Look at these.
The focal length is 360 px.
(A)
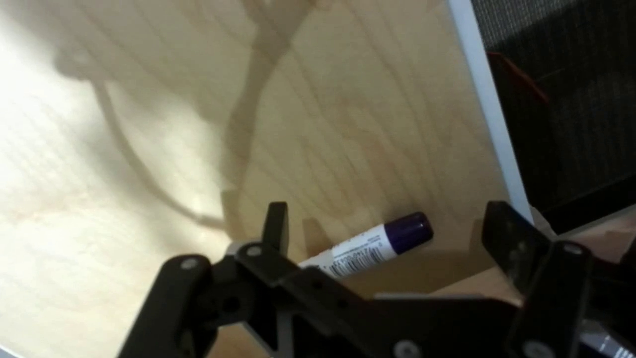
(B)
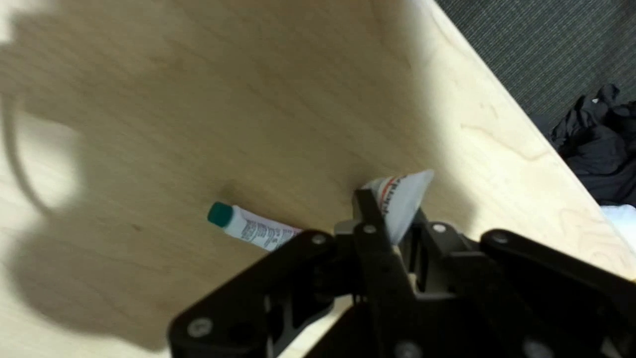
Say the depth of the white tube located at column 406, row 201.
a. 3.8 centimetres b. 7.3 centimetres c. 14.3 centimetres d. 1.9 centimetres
c
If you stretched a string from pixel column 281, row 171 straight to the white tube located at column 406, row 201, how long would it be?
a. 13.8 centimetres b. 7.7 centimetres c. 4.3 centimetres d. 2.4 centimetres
b
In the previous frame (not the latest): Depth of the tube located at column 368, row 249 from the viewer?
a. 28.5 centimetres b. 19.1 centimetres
b
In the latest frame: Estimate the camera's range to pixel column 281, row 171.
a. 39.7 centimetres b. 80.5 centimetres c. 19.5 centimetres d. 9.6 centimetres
c
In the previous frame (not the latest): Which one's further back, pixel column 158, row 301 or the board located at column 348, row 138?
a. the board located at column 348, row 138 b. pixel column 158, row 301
a
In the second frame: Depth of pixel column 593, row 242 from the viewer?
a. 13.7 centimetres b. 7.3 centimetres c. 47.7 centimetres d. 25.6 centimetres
d
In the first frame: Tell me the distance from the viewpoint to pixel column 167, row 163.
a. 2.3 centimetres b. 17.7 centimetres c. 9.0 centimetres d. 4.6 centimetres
b
